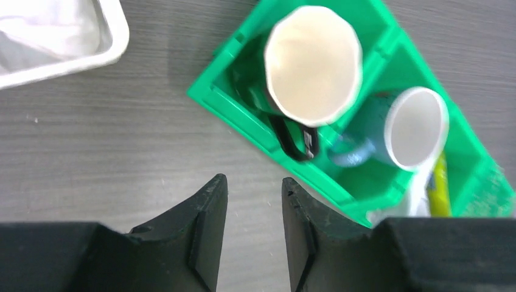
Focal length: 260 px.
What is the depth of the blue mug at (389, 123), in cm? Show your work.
Physical size ≈ 7.3 cm
Edges: (387, 163), (391, 92)
Size in pixels = √((391 − 387)² + (163 − 92)²) = 71 px
Distance = focal length × physical size / size in pixels = 260 × 7.3 / 71 = 26.7 cm
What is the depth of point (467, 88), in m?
0.440
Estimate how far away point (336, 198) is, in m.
0.320
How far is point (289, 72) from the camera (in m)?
0.214
